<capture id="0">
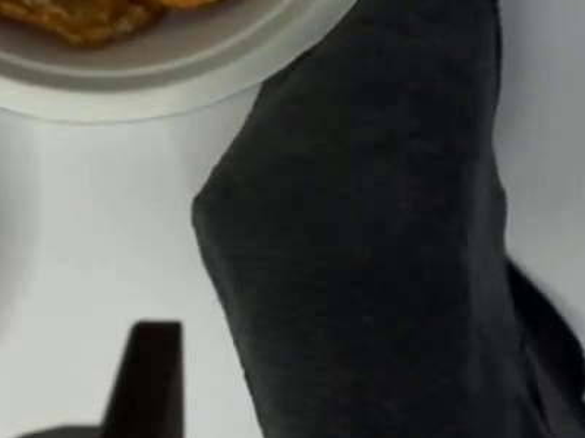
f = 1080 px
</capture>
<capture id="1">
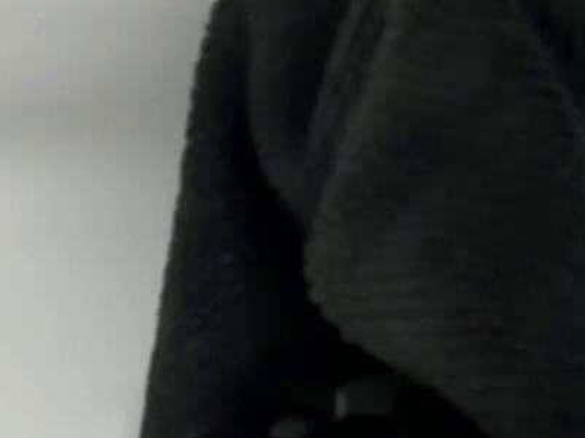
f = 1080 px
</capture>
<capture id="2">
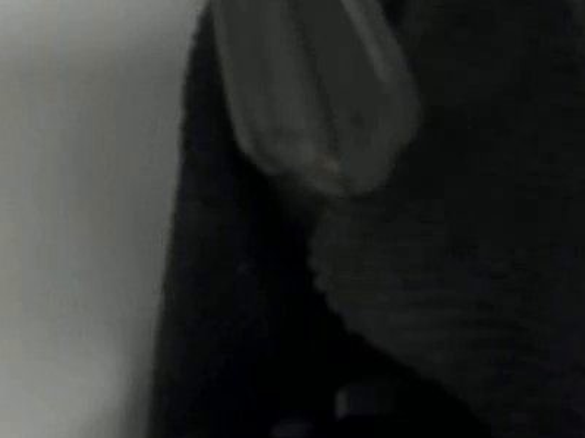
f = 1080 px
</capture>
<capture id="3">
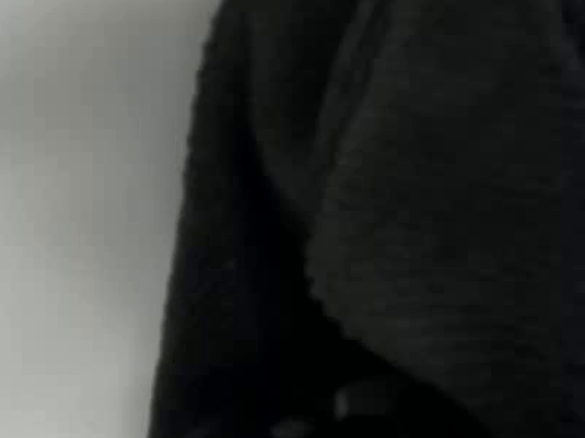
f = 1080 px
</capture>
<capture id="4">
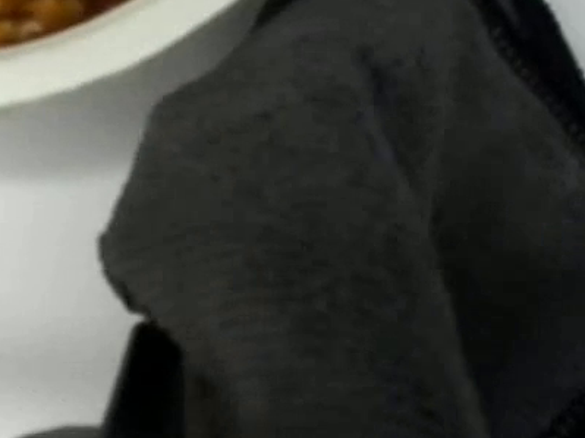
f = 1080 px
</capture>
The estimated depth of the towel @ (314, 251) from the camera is 14.4 cm.
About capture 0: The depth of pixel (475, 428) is 19.7 cm.
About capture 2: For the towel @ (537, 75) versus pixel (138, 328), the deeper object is pixel (138, 328).
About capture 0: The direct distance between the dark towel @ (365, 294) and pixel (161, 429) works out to 7.7 cm.
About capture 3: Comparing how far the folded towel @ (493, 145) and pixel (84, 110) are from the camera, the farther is pixel (84, 110).
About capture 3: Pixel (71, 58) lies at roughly 16.5 cm from the camera.
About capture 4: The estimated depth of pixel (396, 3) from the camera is 18.0 cm.
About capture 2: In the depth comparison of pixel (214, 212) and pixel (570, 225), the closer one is pixel (570, 225).
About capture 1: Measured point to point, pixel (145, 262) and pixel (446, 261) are 7.2 cm apart.
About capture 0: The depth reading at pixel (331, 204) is 20.9 cm.
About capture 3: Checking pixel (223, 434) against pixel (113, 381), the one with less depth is pixel (223, 434).
